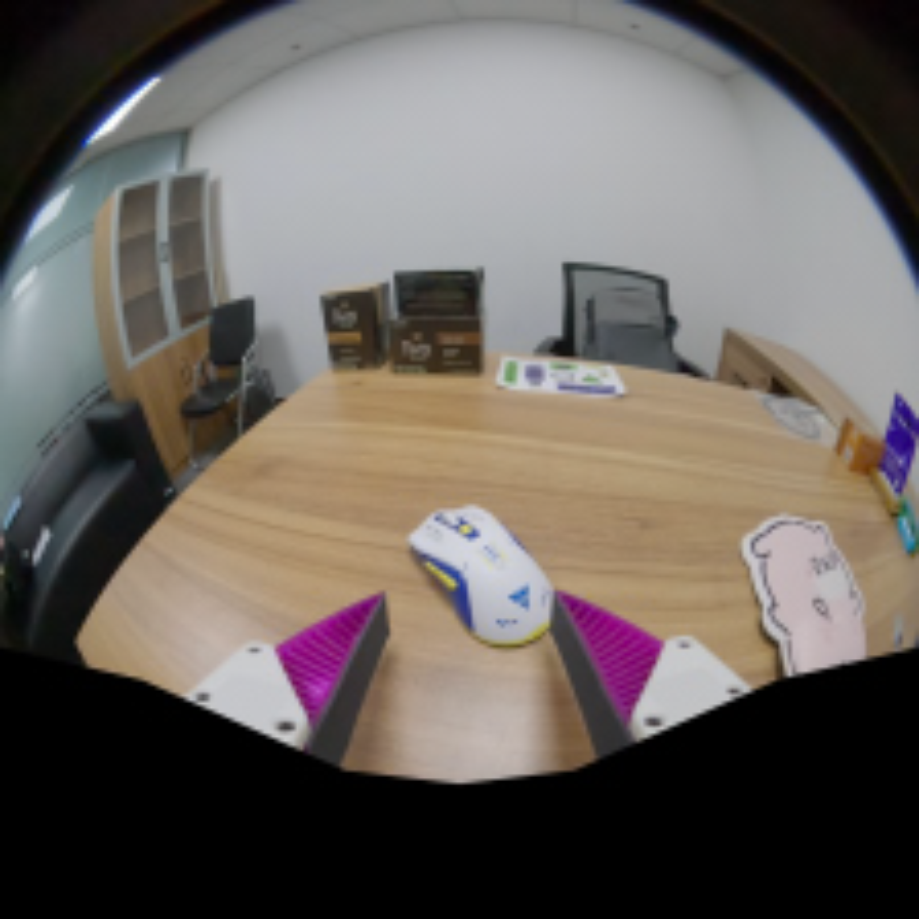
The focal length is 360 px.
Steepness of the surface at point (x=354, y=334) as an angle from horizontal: 88 deg
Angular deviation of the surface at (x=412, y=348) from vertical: 3 deg
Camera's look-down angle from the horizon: 35 deg
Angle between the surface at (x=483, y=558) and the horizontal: 8 deg
